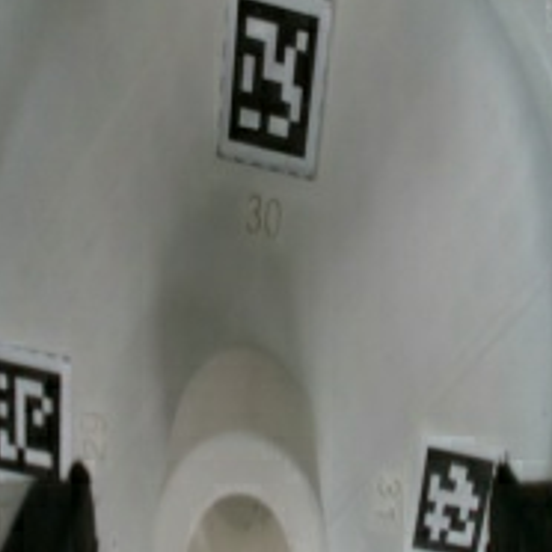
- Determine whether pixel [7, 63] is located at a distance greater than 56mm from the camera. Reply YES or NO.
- YES
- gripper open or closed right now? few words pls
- Open, fingers wide apart
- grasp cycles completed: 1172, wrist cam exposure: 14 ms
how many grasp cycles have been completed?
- 1172 grasp cycles have been completed.
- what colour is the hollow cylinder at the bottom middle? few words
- white / off-white
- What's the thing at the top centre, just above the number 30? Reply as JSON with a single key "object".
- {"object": "square-patterned fiducial marker"}
